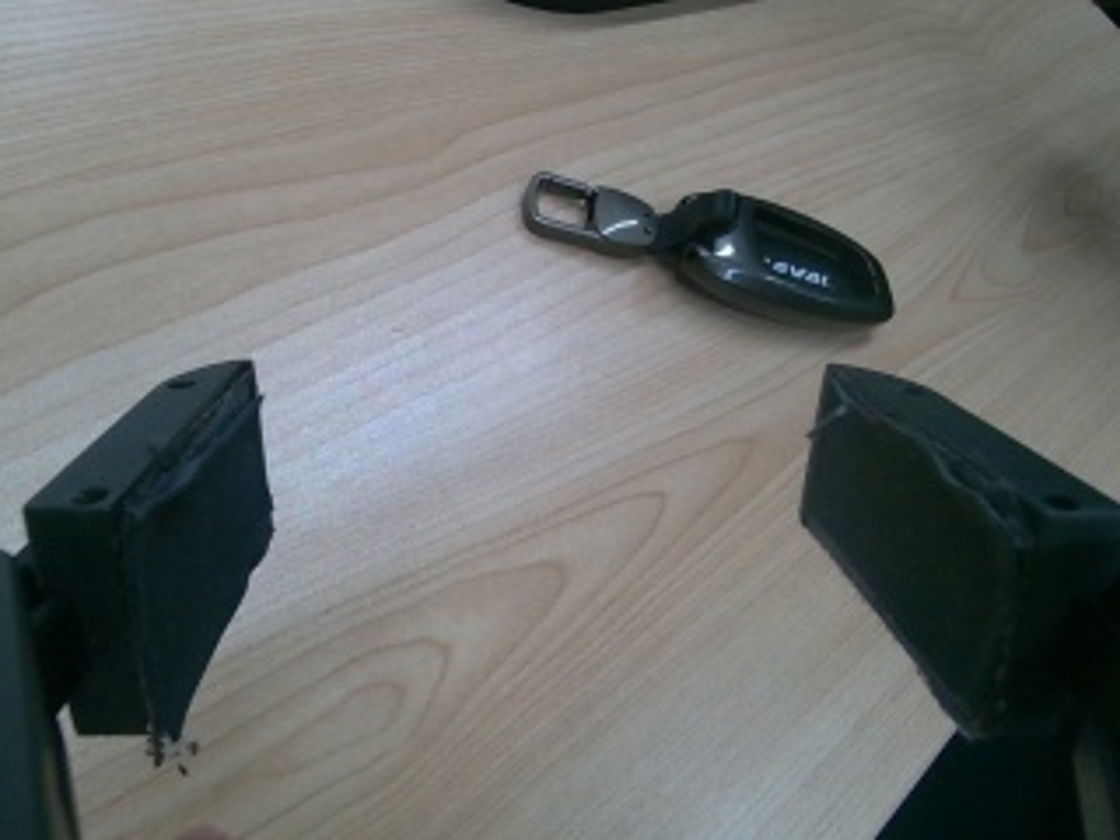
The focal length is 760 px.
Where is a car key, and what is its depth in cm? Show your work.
Position in the image: (771, 260)
Edge pixels: (698, 283), (729, 190)
Apparent size = sqrt((729 - 698)**2 + (283 - 190)**2) = 98 px
Actual size ~ 3.1 cm
Depth = focal length * actual size / apparent size = 760 * 3.1 / 98 = 24.0 cm
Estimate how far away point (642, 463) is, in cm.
21.2
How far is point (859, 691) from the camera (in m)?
0.209
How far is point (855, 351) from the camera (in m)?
0.268
